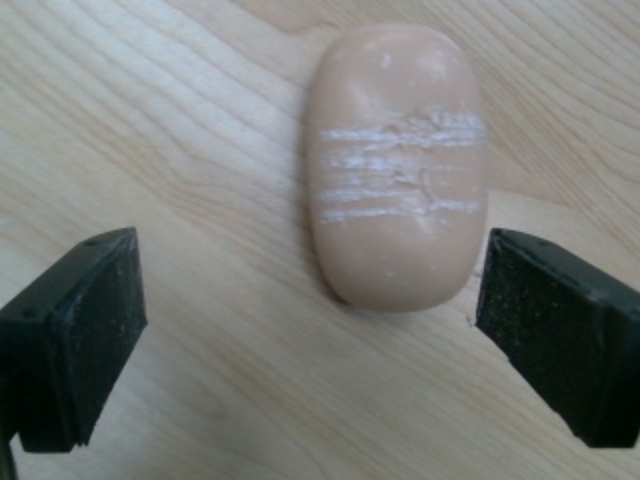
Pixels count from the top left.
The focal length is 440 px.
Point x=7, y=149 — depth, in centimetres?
13.3
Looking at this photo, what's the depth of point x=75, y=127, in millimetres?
137
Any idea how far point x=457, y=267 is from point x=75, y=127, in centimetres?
13.0
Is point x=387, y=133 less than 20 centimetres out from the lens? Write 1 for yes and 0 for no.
1
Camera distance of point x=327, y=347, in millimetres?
153
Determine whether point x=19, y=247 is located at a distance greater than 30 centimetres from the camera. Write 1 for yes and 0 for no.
0
